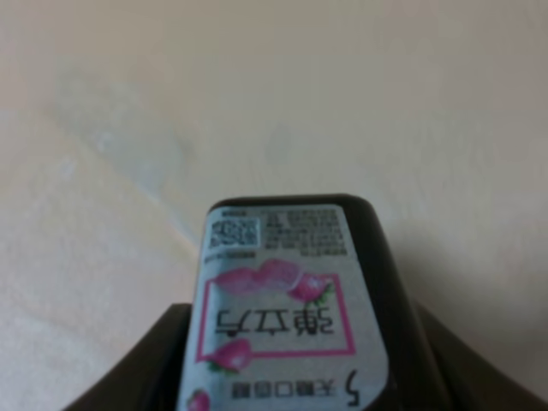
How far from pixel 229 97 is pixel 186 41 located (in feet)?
0.10

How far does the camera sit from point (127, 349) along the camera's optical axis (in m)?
0.27

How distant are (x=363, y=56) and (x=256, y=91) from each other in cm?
4.8

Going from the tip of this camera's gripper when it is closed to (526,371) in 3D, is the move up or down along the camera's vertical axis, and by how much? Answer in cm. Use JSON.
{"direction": "down", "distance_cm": 4.7}

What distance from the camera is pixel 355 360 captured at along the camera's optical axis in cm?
8.0

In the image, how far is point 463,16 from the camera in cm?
21.2

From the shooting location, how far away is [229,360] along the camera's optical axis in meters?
0.08

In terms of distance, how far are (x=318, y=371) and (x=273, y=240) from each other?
0.03 meters

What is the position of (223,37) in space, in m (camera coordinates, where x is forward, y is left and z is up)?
(0.224, 0.021, 0.074)

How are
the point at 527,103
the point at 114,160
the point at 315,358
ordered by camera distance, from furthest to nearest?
the point at 114,160, the point at 527,103, the point at 315,358

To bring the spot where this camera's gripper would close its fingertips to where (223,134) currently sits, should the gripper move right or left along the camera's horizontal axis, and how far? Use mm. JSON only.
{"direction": "left", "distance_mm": 27}

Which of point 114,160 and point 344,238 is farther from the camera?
point 114,160

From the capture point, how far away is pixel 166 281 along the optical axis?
0.26 m

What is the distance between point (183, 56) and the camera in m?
0.23

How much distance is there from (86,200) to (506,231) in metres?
0.20

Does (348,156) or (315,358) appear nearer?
(315,358)

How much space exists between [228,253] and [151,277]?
171 mm

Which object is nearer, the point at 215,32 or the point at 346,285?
the point at 346,285

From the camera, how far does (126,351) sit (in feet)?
0.88

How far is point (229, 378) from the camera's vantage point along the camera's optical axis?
77mm

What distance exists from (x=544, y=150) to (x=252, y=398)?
198 mm

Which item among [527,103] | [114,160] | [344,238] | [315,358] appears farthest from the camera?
[114,160]

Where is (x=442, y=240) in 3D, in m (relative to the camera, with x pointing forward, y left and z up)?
(0.238, -0.078, -0.014)

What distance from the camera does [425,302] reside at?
0.806ft

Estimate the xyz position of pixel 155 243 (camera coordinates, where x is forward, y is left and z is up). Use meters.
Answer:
(0.252, 0.057, -0.017)

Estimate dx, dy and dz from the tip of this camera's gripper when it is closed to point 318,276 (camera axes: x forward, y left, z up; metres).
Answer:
(-0.027, -0.004, 0.018)

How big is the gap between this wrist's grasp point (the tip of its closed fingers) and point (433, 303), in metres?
0.15
